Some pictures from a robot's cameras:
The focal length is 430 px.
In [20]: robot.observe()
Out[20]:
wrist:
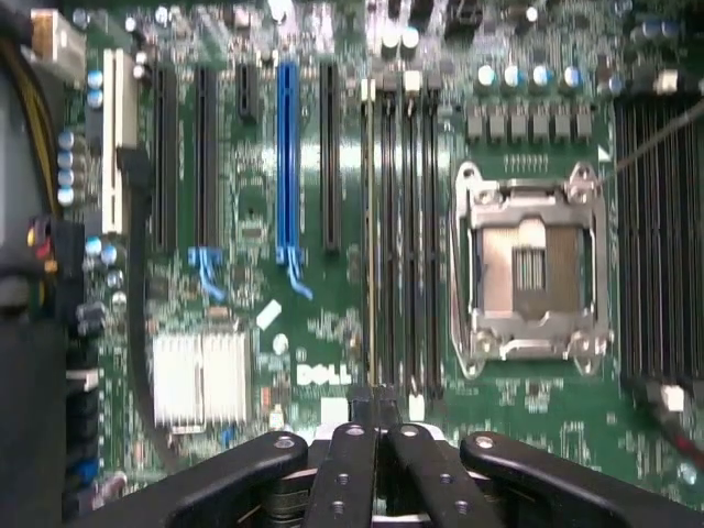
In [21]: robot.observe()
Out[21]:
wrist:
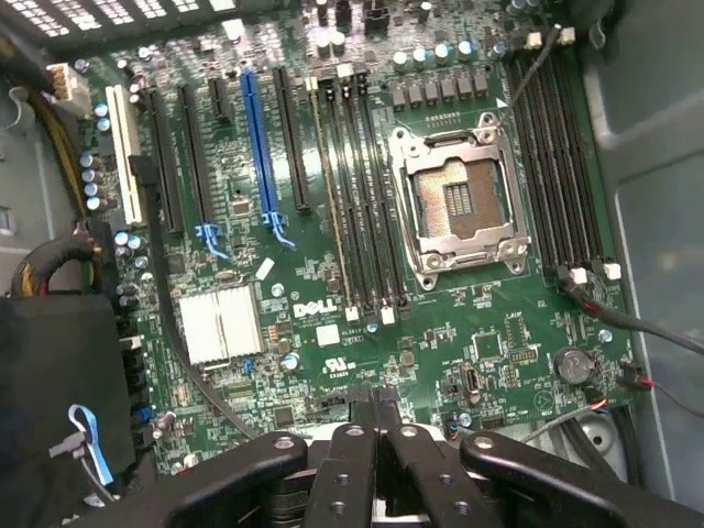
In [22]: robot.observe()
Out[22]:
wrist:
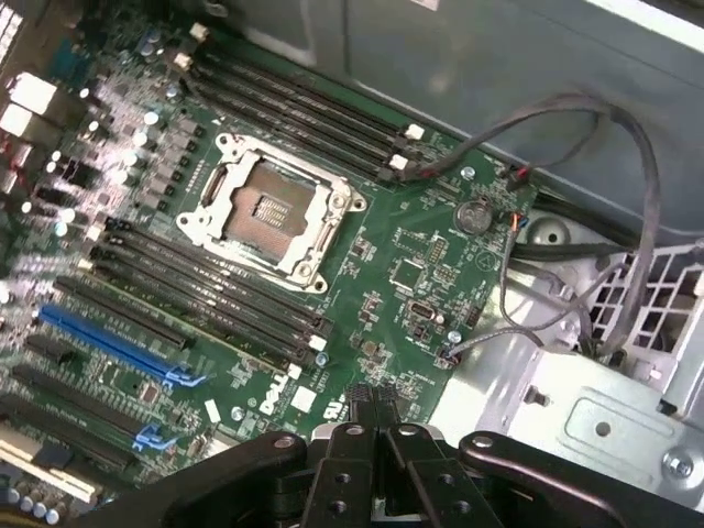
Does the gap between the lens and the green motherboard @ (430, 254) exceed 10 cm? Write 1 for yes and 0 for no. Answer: 1
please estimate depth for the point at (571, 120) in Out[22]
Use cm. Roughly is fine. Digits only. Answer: 20
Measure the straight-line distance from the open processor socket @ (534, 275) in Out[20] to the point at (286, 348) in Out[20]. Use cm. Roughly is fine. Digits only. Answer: 12
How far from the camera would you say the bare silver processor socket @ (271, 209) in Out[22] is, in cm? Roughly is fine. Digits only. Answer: 27
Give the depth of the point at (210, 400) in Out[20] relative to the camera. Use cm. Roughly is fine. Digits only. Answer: 20
